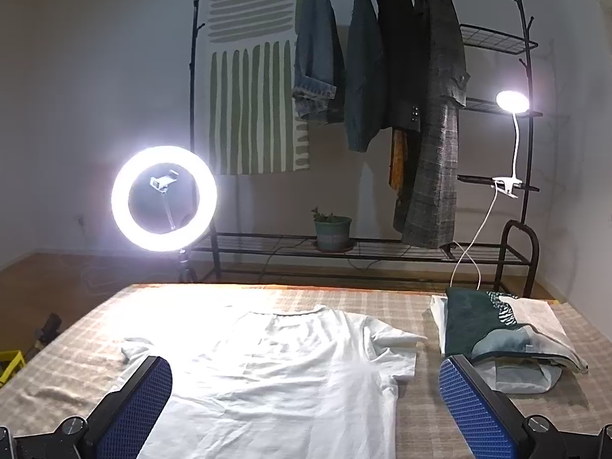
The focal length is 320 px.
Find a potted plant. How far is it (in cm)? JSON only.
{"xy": [330, 228], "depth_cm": 121.8}
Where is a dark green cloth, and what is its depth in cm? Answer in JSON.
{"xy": [470, 312], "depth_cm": 49.8}
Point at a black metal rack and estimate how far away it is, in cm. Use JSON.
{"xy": [284, 244], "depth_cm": 136.3}
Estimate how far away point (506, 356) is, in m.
0.398
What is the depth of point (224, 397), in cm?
39.4
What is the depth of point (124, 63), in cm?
148.8
